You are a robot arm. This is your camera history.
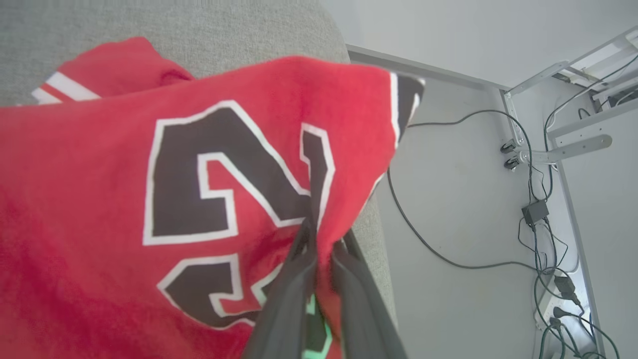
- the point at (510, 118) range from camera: 84 centimeters
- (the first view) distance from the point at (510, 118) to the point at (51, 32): 110 centimeters
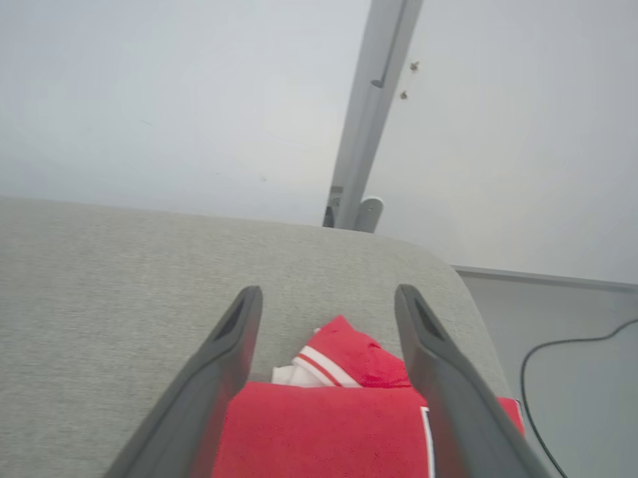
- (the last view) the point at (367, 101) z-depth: 49 centimeters
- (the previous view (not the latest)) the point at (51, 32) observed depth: 16 centimeters
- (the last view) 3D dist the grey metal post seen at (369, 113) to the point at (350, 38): 13 centimeters
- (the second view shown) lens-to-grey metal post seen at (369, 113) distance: 51 centimeters
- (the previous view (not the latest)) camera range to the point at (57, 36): 16 centimeters
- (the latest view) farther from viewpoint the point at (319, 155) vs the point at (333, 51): the point at (319, 155)
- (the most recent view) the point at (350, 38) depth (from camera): 40 centimeters
